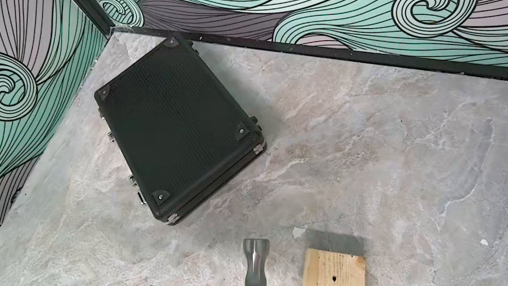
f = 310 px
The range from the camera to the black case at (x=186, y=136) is 20.6 in.
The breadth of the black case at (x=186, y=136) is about 8.0 in.
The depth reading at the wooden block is 16.0 in.
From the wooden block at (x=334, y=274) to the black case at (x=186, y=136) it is 11.8 in.
